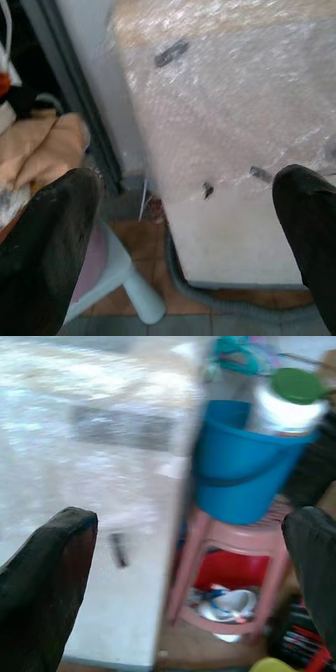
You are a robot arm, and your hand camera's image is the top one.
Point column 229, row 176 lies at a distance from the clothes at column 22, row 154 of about 33 cm.
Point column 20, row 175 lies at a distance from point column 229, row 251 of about 46 cm.
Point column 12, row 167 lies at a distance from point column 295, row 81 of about 42 cm.
